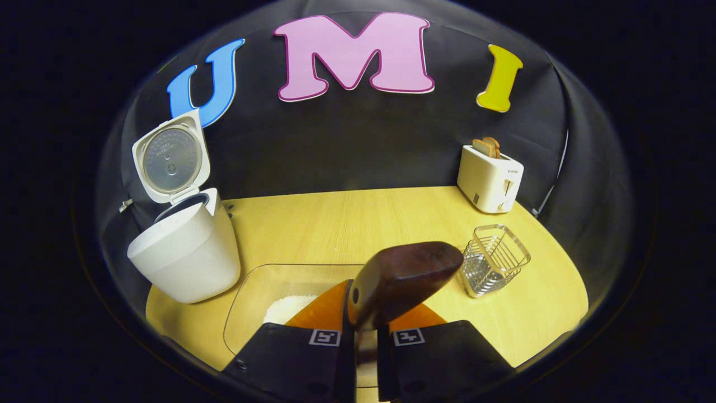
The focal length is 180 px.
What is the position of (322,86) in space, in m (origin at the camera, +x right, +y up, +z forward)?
(-0.086, 0.315, 0.323)

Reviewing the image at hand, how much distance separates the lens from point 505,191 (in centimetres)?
37.2

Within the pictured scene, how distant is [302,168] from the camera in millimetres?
506

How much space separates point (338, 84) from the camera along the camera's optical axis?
32.6 cm

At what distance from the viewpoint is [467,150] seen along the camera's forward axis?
1.540ft

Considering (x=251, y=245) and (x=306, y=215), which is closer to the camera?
(x=251, y=245)

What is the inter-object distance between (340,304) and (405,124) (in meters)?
0.47

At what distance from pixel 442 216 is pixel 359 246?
24.1 cm

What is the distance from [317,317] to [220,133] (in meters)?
0.57

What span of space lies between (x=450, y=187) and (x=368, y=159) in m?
0.32

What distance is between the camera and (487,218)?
414 millimetres

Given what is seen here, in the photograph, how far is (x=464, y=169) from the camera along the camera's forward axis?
1.690ft

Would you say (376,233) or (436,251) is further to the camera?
(376,233)

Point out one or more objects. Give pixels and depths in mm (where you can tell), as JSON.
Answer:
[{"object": "counter", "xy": [335, 224], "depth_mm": 449}, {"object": "rice tray", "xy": [246, 302]}, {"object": "spoon", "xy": [403, 280], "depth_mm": 50}, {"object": "toaster", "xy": [491, 178], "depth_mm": 376}]

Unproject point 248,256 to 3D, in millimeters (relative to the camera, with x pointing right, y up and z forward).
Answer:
(-263, -134, 349)

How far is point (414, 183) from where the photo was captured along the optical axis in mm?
576

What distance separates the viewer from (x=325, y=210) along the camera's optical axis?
503 millimetres

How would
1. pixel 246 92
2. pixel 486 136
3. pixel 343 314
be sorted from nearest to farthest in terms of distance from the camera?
1. pixel 343 314
2. pixel 246 92
3. pixel 486 136
